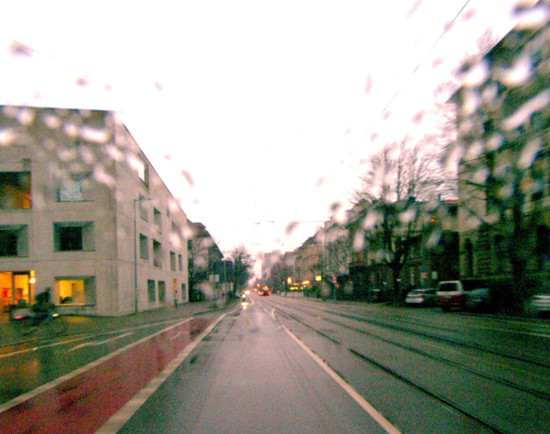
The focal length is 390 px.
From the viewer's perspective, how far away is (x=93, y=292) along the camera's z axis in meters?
25.2

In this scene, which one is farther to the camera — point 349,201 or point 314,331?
point 349,201

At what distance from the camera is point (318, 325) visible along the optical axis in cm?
1803

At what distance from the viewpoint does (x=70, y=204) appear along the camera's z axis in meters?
25.9

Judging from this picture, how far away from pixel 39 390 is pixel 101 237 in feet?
67.7

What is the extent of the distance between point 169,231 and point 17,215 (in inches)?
669

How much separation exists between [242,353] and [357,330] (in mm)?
7705

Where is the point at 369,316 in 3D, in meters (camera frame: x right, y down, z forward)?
(5.70, 6.10, 23.61)

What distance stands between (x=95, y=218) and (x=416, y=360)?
2289 cm

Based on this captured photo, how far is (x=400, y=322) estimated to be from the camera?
768 inches

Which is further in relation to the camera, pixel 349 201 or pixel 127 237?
pixel 349 201

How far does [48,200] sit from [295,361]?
76.2 feet

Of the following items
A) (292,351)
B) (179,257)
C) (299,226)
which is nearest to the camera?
(292,351)

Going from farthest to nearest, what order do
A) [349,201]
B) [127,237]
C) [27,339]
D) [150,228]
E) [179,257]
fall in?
[179,257]
[349,201]
[150,228]
[127,237]
[27,339]

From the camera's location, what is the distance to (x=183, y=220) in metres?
51.8

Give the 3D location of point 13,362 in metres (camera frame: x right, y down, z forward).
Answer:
(-6.76, 3.69, 9.28)

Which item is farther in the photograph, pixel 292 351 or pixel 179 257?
pixel 179 257

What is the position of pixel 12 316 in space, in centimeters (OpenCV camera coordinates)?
(-1682, 625, 2358)

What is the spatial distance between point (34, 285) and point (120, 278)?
555 cm

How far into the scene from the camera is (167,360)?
909 cm

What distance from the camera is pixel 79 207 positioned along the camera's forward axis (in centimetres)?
2598

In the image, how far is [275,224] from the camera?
24.6 meters

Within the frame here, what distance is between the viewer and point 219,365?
8.39 m
